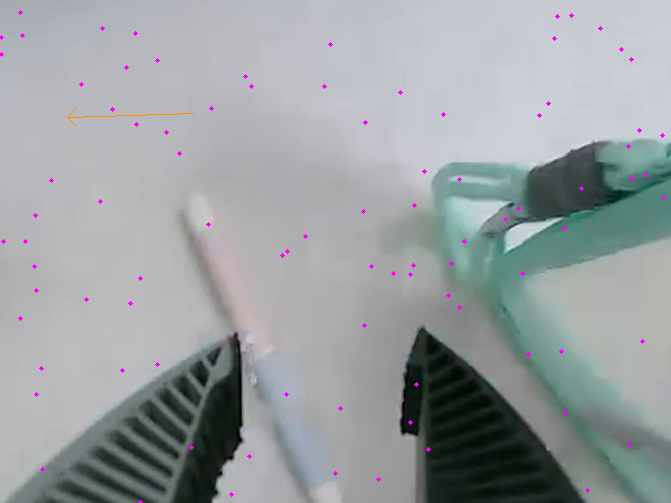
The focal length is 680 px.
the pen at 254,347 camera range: 29 centimetres.
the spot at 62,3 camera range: 31 centimetres.
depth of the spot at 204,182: 30 centimetres.
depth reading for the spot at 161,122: 30 centimetres.
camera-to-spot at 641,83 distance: 32 centimetres.
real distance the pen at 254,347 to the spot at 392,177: 10 centimetres.
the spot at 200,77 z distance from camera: 31 centimetres.
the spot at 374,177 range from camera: 30 centimetres.
